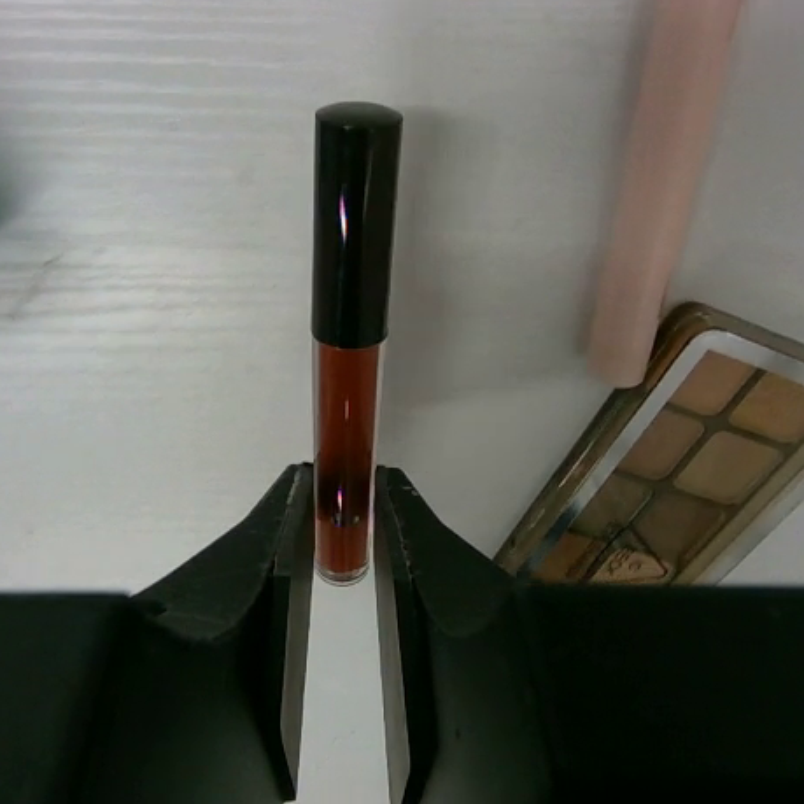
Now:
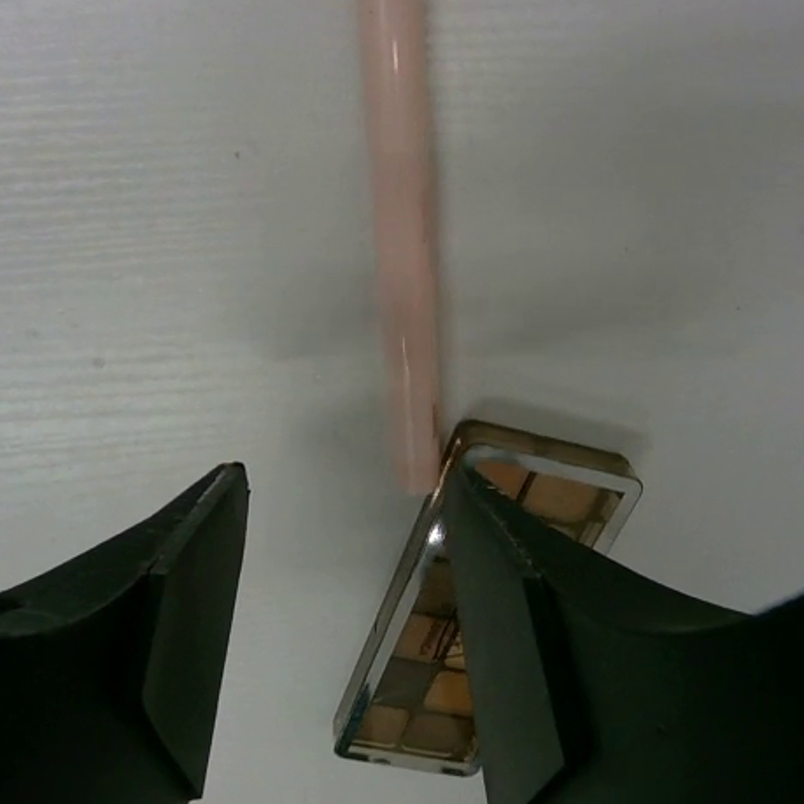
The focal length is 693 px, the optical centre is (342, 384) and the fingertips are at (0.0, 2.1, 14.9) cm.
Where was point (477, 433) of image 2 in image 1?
[709, 318]
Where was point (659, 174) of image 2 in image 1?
out of view
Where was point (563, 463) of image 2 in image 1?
out of view
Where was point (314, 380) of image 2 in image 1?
[514, 229]
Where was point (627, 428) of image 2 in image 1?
out of view
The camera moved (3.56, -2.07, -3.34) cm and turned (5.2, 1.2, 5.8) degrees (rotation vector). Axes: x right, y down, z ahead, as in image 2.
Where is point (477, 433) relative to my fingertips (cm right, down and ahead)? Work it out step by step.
Same point in image 1: (709, 318)
Lens distortion: small
Corrected for the turn = (709, 318) rotated by (-5.2, -1.2, -5.8) degrees = (683, 346)
Disparity in x = 683 - 477 = 206 px
Pixels from centre = 683 - 342 = 341 px
Depth = (focal length * move right - pixels from centre * move ahead) / disparity = (693 * 3.56 - 341 * (-3.34)) / 206 = (2467.08 - (-1138.94)) / 206 = 3606.02 / 206 = 17.5 cm
Right of the camera = (x - centre x) * depth / focal length = (477 - 342) * 17.5 / 693 = 3.4 cm
Down from the camera = (y - centre y) * depth / focal length = (433 - 384) * 17.5 / 693 = 1.2 cm
Offset = (right, down, depth) - fingertips = (3.4, 1.2, 17.5) - (0.0, 2.1, 14.9) = (3.4, -0.9, 2.6) cm
If I closed now, would that point be between the fingertips? no
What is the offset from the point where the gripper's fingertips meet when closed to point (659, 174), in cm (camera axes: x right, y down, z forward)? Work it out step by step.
Same point in image 1: out of view, so can't triangulate
Estimated depth ~ 15.3 cm
Right of the camera = (x - centre x) * depth / focal length = (659 - 342) * 15.3 / 693 = 7.0 cm
Down from the camera = (y - centre y) * depth / focal length = (174 - 384) * 15.3 / 693 = -4.6 cm
Offset = (right, down, depth) - fingertips = (7.0, -4.6, 15.3) - (0.0, 2.1, 14.9) = (7.0, -6.7, 0.4) cm
If I closed now, would that point be between the fingertips? no
